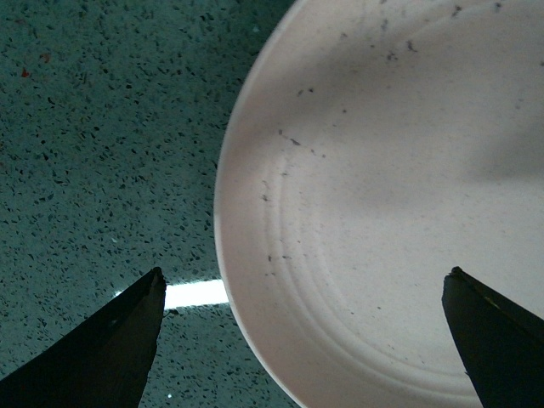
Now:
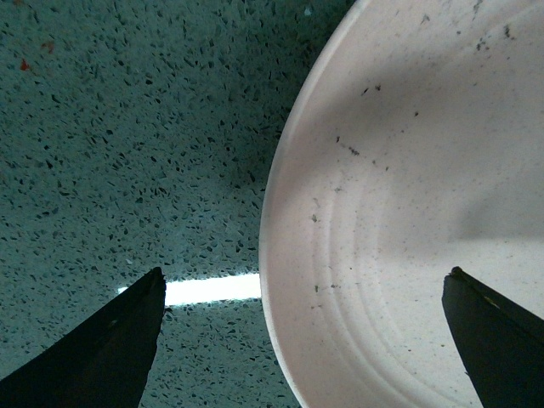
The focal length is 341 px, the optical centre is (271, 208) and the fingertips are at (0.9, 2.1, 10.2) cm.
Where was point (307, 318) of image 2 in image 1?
[261, 283]
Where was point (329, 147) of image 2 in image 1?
[273, 139]
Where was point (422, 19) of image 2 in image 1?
[340, 36]
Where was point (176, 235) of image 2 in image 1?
[153, 217]
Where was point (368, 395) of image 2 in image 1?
[317, 352]
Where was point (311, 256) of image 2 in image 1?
[263, 230]
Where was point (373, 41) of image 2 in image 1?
[302, 53]
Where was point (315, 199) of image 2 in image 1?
[264, 181]
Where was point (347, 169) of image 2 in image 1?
[290, 157]
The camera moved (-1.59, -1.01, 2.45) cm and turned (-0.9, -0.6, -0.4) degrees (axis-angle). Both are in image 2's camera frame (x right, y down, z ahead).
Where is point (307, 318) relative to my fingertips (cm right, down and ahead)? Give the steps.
Same point in image 1: (261, 283)
Lens distortion: small
Corrected for the turn = (261, 283) rotated by (0.9, 0.6, 0.4) degrees = (264, 277)
Shift in x = 264 - 307 = -43 px
Pixels from centre = 264 - 271 = -7 px
Depth = (focal length × move right - pixels from centre × move ahead) / shift = (341 × (-1.59) - (-7) × 2.45) / (-43) = (-542.19 - (-17.15)) / (-43) = -525.04 / (-43) = 12.2 cm
Right of the camera = (x - centre x) × depth / focal length = (307 - 271) × 12.2 / 341 = 1.3 cm
Down from the camera = (y - centre y) × depth / focal length = (318 - 208) × 12.2 / 341 = 3.9 cm
From the fingertips = (right, down, depth) - fingertips = (1.3, 3.9, 12.2) - (0.9, 2.1, 10.2) = (0.4, 1.8, 2.0) cm
Between the fingers? no
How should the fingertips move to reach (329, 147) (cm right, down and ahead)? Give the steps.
Same point in image 1: (273, 139)
Lens distortion: small
Corrected for the turn = (273, 139) rotated by (0.9, 0.6, 0.4) degrees = (277, 133)
Shift in x = 277 - 329 = -52 px
Pixels from centre = 277 - 271 = 6 px
Depth = (focal length × move right - pixels from centre × move ahead) / shift = (341 × (-1.59) - 6 × 2.45) / (-52) = (-542.19 - 14.7) / (-52) = -556.89 / (-52) = 10.7 cm
Right of the camera = (x - centre x) × depth / focal length = (329 - 271) × 10.7 / 341 = 1.8 cm
Down from the camera = (y - centre y) × depth / focal length = (147 - 208) × 10.7 / 341 = -1.9 cm
From the fingertips = (right, down, depth) - fingertips = (1.8, -1.9, 10.7) - (0.9, 2.1, 10.2) = (0.9, -4.0, 0.5) cm
Between the fingers? no
